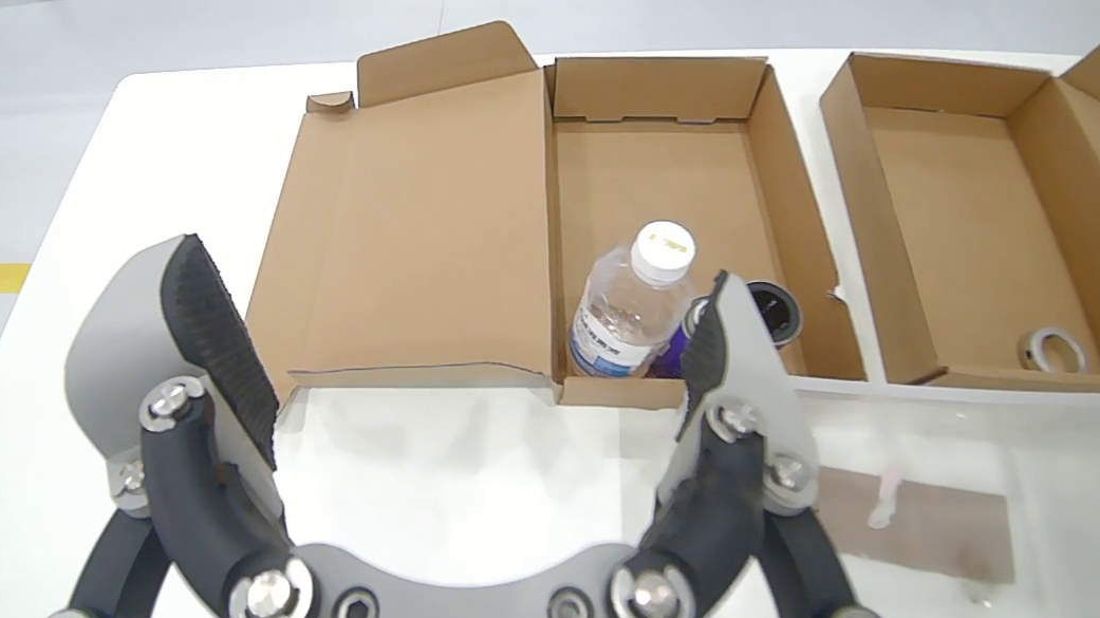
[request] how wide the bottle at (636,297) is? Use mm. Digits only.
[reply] 59
